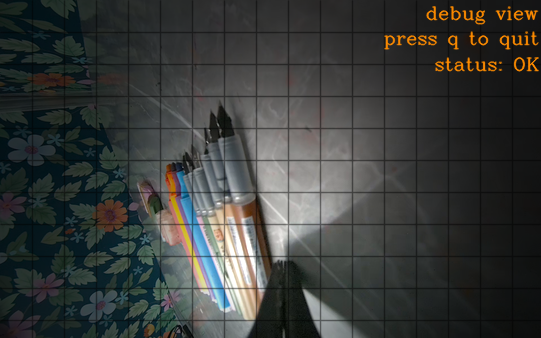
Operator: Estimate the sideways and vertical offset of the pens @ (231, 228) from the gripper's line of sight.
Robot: left 2.7 centimetres / up 0.9 centimetres
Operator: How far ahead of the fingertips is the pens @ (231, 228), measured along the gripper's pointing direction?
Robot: 1.8 centimetres
